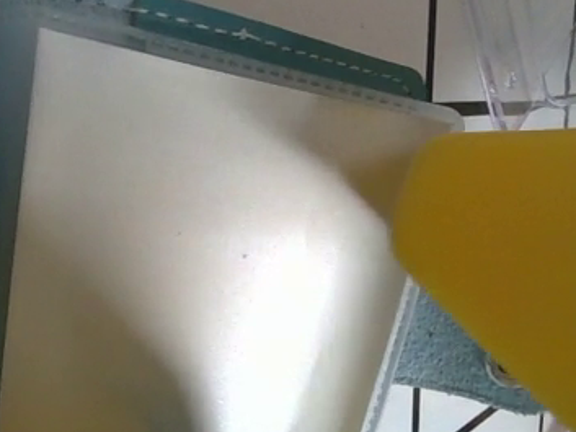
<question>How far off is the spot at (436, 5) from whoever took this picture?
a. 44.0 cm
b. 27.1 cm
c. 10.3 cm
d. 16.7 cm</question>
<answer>d</answer>
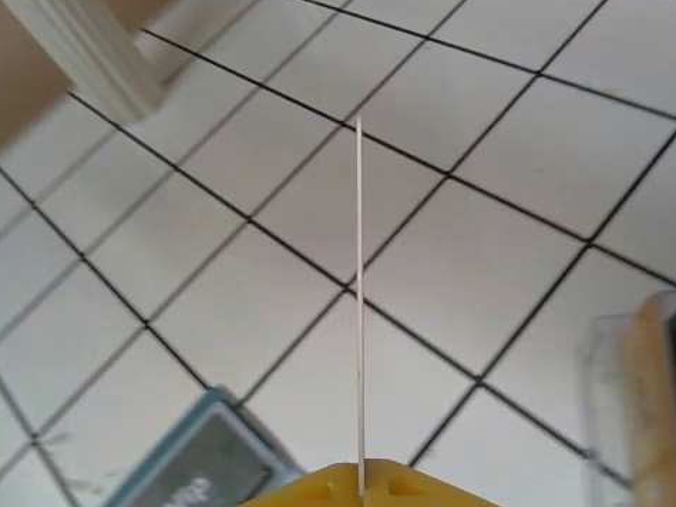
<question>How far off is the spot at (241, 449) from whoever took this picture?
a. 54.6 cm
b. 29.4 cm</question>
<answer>b</answer>
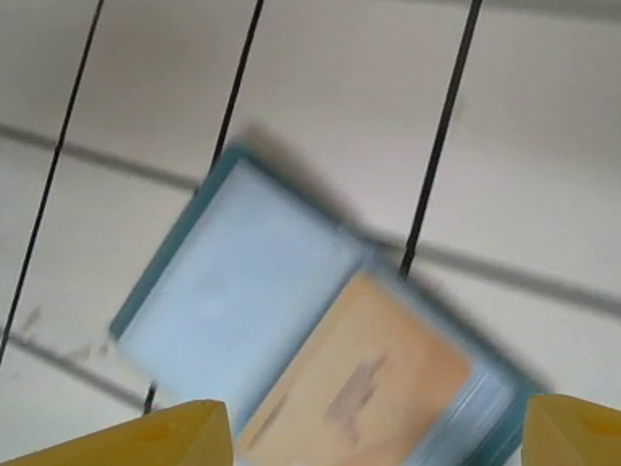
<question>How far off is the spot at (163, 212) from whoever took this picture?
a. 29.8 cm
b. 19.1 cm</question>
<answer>a</answer>
